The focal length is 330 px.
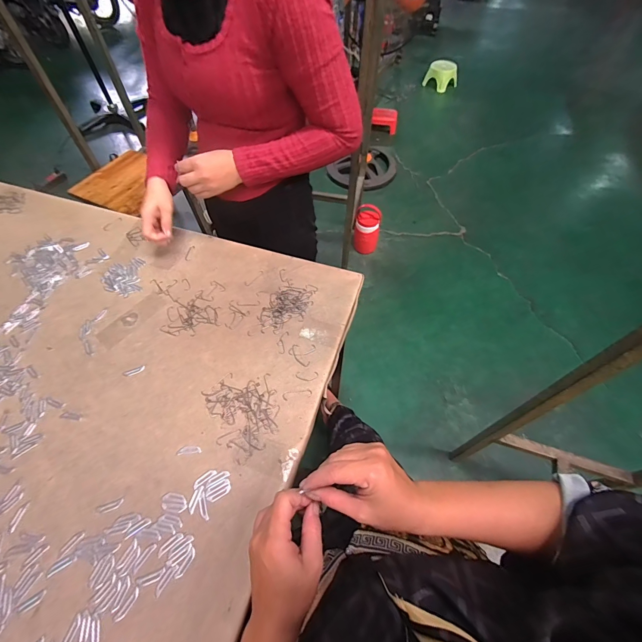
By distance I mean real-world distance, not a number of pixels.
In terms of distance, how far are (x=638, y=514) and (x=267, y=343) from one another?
502 millimetres

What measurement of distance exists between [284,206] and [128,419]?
51.0cm

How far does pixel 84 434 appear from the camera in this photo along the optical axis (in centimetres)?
50.6

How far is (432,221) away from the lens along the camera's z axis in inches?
76.62

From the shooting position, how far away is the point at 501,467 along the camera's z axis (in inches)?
48.35

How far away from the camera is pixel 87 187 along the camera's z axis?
1148 mm

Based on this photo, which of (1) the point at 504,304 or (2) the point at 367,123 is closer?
(2) the point at 367,123

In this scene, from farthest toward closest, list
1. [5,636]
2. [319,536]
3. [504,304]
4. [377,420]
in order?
[504,304]
[377,420]
[5,636]
[319,536]

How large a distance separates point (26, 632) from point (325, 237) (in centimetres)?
182.6

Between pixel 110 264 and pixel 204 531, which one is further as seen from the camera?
pixel 110 264

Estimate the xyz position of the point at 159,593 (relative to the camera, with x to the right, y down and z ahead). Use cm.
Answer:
(-19.8, 33.4, 40.3)

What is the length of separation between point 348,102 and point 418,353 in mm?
1121

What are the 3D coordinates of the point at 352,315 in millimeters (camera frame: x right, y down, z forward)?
(61, -11, 630)

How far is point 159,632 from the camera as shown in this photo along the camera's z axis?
0.385 m

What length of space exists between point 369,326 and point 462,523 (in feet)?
4.053

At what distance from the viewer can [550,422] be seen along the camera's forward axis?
55.18 inches

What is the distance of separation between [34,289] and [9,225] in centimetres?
25.7

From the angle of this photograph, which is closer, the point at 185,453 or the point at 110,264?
the point at 185,453

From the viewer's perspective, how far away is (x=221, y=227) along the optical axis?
30.36 inches

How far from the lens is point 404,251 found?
1890mm

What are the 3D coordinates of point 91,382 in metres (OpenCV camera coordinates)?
(-0.387, 0.104, 0.555)

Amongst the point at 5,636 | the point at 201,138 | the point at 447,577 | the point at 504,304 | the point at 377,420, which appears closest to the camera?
the point at 447,577

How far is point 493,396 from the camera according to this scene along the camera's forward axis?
1457mm
